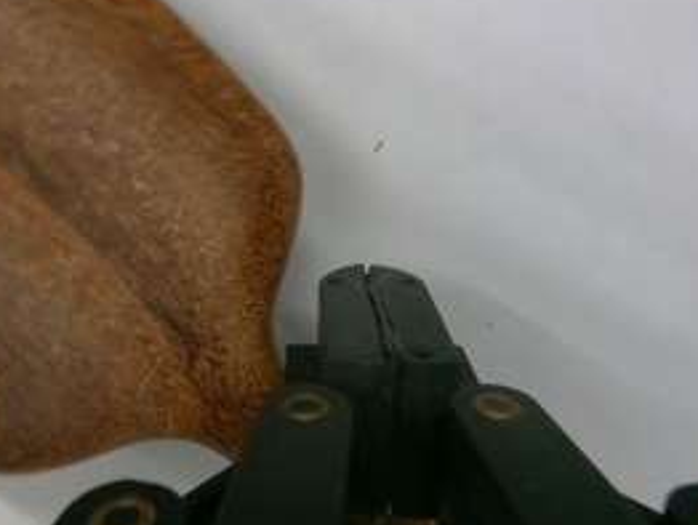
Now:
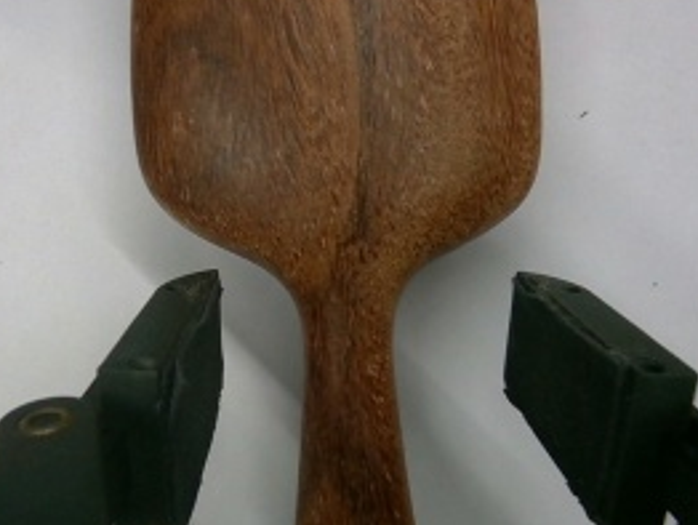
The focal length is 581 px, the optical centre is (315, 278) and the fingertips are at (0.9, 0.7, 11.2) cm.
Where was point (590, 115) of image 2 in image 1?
[386, 145]
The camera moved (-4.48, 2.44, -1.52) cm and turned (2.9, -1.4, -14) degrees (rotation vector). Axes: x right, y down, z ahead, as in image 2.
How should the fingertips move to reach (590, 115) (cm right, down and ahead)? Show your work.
Same point in image 1: (386, 145)
Lens distortion: small
Corrected for the turn = (386, 145) rotated by (-2.9, 1.4, 14) degrees = (426, 198)
Disparity in x = 426 − 590 = -164 px
Pixels from centre = 426 − 315 = 111 px
Depth = (focal length × move right − pixels from centre × move ahead) ÷ disparity = (581 × (-4.48) − 111 × (-1.52)) ÷ (-164) = (-2602.88 − (-168.72)) ÷ (-164) = -2434.16 ÷ (-164) = 14.8 cm
Right of the camera = (x − centre x) × depth ÷ focal length = (590 − 315) × 14.8 ÷ 581 = 7.0 cm
Down from the camera = (y − centre y) × depth ÷ focal length = (115 − 278) × 14.8 ÷ 581 = -4.2 cm
From the fingertips = (right, down, depth) − fingertips = (7.0, -4.2, 14.8) − (0.9, 0.7, 11.2) = (6.1, -4.9, 3.6) cm
Between the fingers? no
